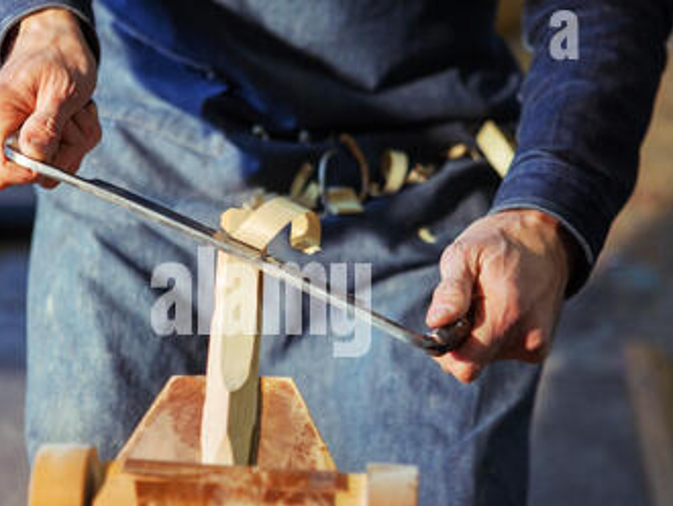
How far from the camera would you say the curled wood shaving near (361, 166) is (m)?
From the viewpoint of this photo, the curled wood shaving near (361, 166) is 1.103 meters away.
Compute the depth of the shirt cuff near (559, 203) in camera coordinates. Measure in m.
The shirt cuff near (559, 203) is at a depth of 0.970 meters.
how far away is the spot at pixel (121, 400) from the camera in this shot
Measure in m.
The spot at pixel (121, 400) appears at a camera distance of 1.014 meters.
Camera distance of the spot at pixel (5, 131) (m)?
Seen from the camera, the spot at pixel (5, 131) lies at a depth of 0.917 meters.
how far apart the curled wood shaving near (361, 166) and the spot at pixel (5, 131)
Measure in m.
As the crow flies, the curled wood shaving near (361, 166) to the spot at pixel (5, 131) is 0.311 meters.
